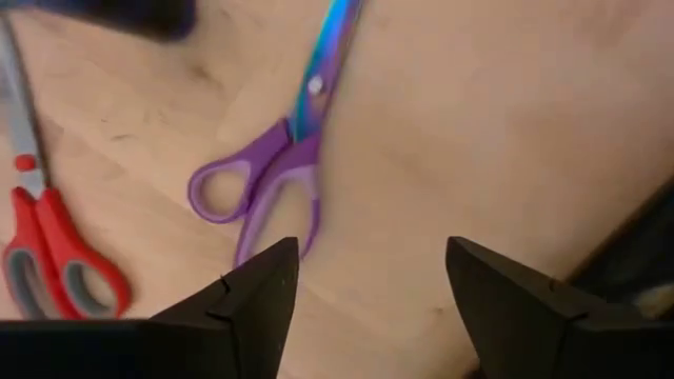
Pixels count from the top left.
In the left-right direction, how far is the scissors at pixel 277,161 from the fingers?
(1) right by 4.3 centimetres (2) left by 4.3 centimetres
2
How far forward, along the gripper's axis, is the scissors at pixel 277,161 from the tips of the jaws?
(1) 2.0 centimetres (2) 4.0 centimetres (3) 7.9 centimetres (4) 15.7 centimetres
3
